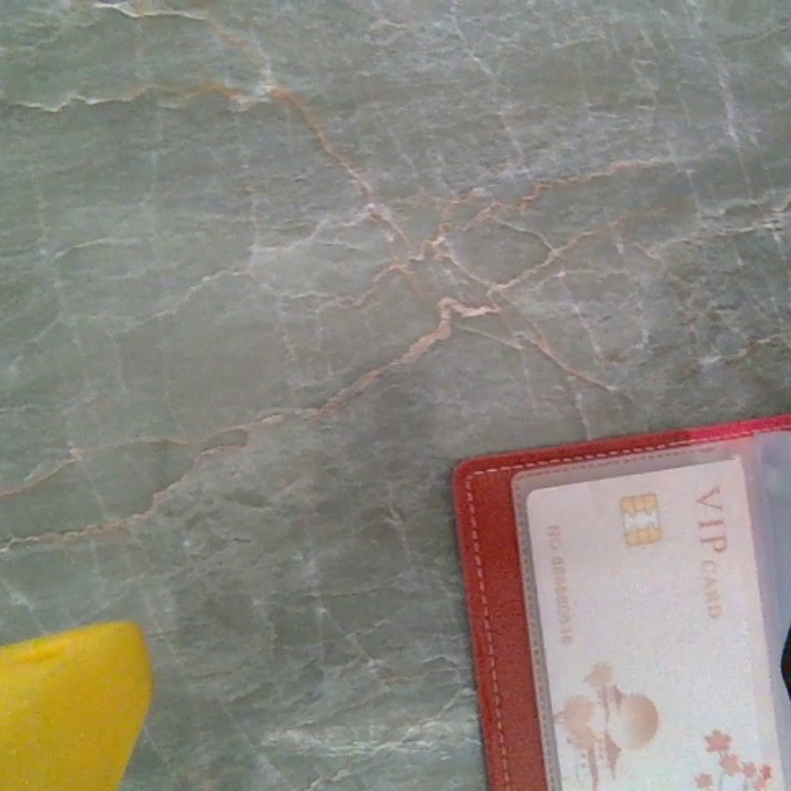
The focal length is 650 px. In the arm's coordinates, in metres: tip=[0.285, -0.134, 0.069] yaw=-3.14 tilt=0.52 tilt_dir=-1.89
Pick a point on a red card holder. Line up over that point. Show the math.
Red card holder: pixel (488, 531)
Going straight down, the gripper lands at: (422, 555)
Error right in the picture ≈ 0.016 m
Error up in the picture ≈ 0.005 m
Picture right, in the arm's axes = (cos(yaw), sin(yaw)) = (cos(-3.14), sin(-3.14)) = (-1.000, -0.002)
Picture up, in the arm's axes = (-sin(yaw), cos(yaw)) = (0.002, -1.000)
Move = error right * picture right + error up * picture up = 0.016 * (-1.000, -0.002) + 0.005 * (0.002, -1.000) = (-0.016, -0.005) m
New position = tip + move = (0.285, -0.134) + (-0.016, -0.005) = (0.269, -0.139) m
Length of the move = sqrt((-0.016)^2 + (-0.005)^2) = 0.017 m
Already lined up (within 0.02 m)? 0.017 < 0.02, so yes
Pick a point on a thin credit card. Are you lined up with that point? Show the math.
Thin credit card: pixel (653, 668)
Going straight down, the gripper lands at: (422, 555)
Error right in the picture ≈ 0.056 m
Error up in the picture ≈ -0.029 m
Picture right, in the arm's axes = (cos(yaw), sin(yaw)) = (cos(-3.14), sin(-3.14)) = (-1.000, -0.002)
Picture up, in the arm's axes = (-sin(yaw), cos(yaw)) = (0.002, -1.000)
Move = error right * picture right + error up * picture up = 0.056 * (-1.000, -0.002) + (-0.029) * (0.002, -1.000) = (-0.056, 0.029) m
New position = tip + move = (0.285, -0.134) + (-0.056, 0.029) = (0.229, -0.105) m
Length of the move = sqrt((-0.056)^2 + 0.029^2) = 0.063 m
Lined up (within 0.02 m)? 0.063 >= 0.02, so no
